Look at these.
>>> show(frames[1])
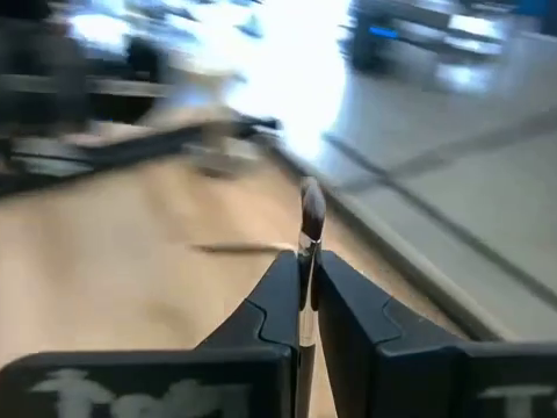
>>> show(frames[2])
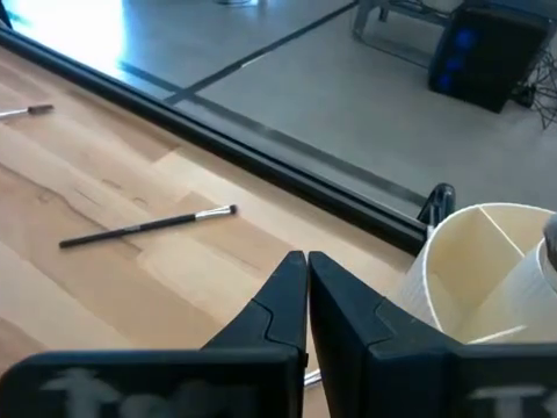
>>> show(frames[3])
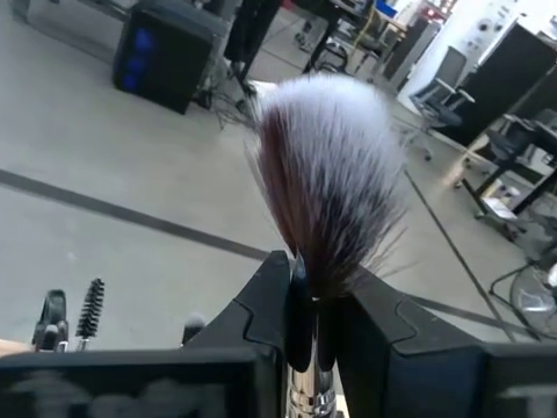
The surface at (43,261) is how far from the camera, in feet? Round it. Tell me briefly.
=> 4 ft or so.
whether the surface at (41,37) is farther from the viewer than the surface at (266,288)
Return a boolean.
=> True
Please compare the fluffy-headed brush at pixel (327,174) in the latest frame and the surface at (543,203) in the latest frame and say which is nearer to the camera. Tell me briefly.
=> The fluffy-headed brush at pixel (327,174) in the latest frame is closest.
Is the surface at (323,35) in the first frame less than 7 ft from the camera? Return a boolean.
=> False
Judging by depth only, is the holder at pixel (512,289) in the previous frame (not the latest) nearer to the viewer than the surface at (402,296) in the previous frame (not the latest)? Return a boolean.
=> True
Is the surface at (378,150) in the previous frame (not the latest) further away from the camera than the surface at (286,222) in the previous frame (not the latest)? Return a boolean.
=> True
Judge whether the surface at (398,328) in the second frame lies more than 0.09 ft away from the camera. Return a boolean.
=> True
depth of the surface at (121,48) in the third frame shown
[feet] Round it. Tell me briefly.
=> 7 ft or so.
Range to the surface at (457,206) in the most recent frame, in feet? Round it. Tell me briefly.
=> Looks like 12 ft.
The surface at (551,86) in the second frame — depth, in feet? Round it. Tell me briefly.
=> I'd estimate 8 ft.
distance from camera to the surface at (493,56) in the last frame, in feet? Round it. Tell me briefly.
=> 14 ft, roughly.
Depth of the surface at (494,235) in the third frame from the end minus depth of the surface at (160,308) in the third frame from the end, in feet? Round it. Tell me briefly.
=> Something like 4 ft.
